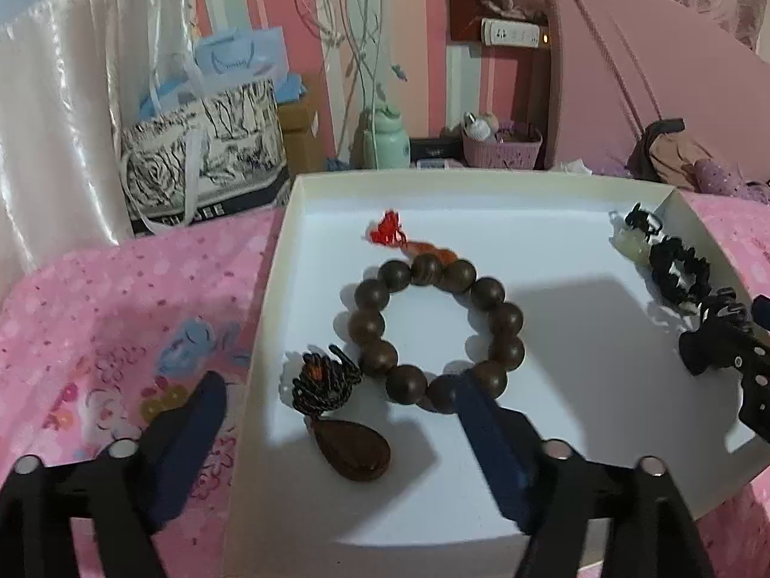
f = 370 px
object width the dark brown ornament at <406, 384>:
19 mm
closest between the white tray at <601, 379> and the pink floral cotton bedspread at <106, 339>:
the white tray
